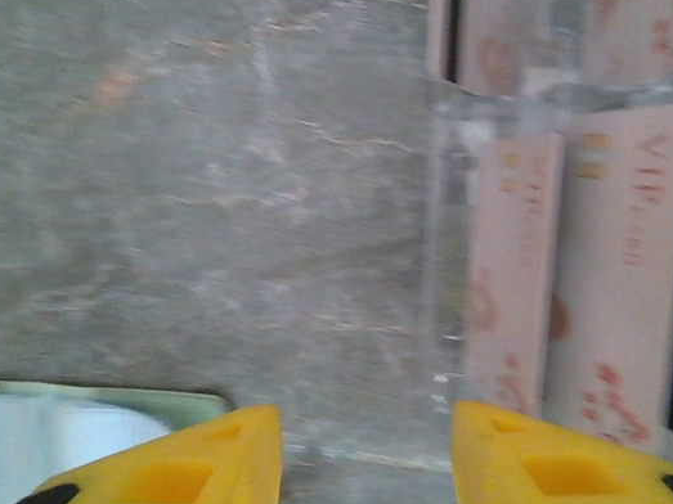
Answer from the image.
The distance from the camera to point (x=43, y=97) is 20 centimetres.
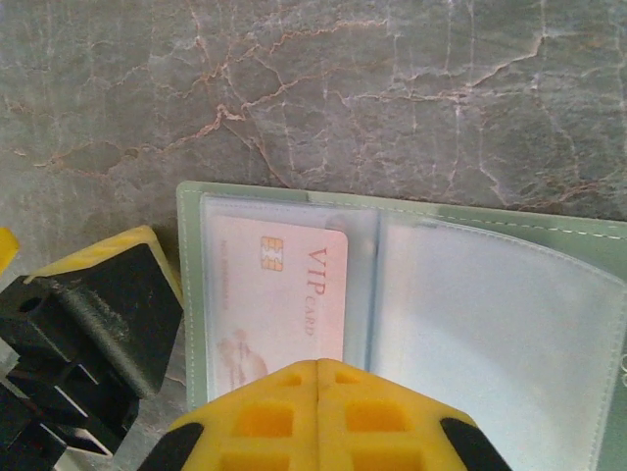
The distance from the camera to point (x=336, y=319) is 13 centimetres.
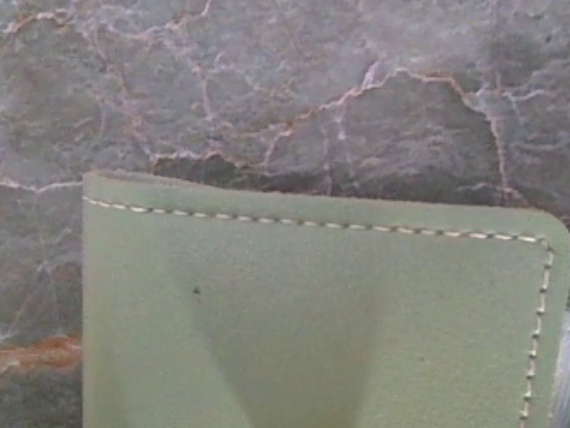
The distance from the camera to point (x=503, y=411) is 8 centimetres.
